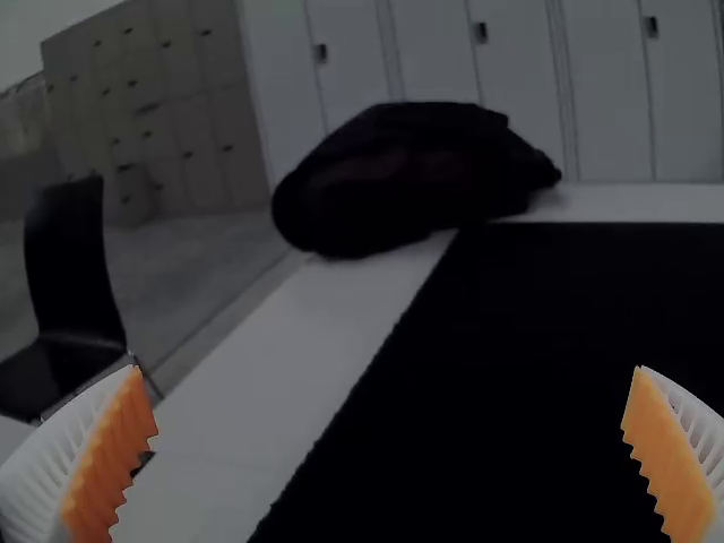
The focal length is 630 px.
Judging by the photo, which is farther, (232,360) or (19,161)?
(19,161)

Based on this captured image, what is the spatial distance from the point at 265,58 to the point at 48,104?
2374 mm

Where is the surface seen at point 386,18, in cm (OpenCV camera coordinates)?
(-5.0, -155.3, 337.6)

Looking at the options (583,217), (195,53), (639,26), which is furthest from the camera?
(195,53)

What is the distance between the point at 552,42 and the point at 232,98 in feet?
6.99

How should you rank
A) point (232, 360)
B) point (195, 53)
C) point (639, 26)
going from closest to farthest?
point (232, 360), point (639, 26), point (195, 53)

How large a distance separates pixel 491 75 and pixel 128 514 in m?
3.32

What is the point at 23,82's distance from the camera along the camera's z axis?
4.51m

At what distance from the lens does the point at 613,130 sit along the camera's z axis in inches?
128.43

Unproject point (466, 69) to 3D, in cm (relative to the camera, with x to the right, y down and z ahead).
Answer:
(41.2, -122.2, 337.8)

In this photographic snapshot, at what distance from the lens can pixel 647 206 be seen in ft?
3.04

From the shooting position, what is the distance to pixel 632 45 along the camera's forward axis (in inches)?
117.81

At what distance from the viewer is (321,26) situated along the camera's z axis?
3.51m

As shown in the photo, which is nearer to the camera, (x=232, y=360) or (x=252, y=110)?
(x=232, y=360)

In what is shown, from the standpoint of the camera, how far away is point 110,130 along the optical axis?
4.38 m

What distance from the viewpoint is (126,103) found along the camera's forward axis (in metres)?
4.21

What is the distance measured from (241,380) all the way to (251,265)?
9.319 ft

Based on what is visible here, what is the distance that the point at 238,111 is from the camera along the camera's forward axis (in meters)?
3.96

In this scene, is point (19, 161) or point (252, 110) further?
point (19, 161)

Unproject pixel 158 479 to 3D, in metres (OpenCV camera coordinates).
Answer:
(-0.198, 0.165, 0.466)

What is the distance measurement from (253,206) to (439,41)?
5.788 ft

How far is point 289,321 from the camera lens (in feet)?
2.37

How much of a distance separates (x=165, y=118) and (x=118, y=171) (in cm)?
72.8
